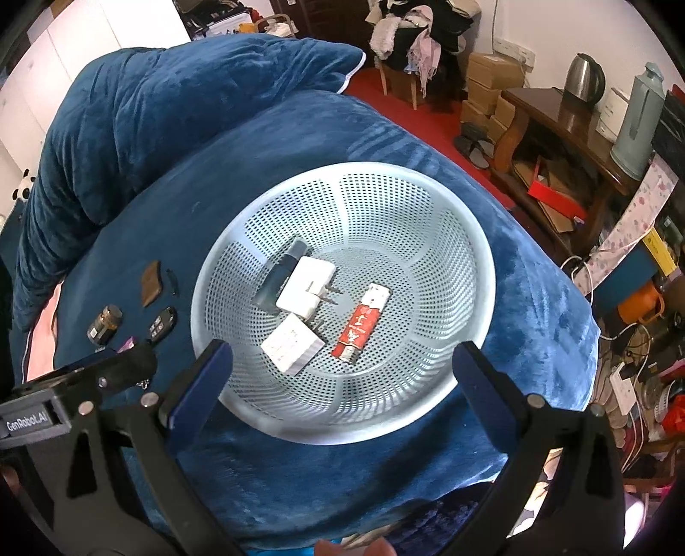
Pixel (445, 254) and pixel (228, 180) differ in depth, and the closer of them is pixel (445, 254).
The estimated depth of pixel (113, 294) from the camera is 41 cm.
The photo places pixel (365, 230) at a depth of 30 cm.
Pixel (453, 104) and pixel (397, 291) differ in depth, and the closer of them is pixel (397, 291).
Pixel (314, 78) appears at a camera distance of 61 cm.
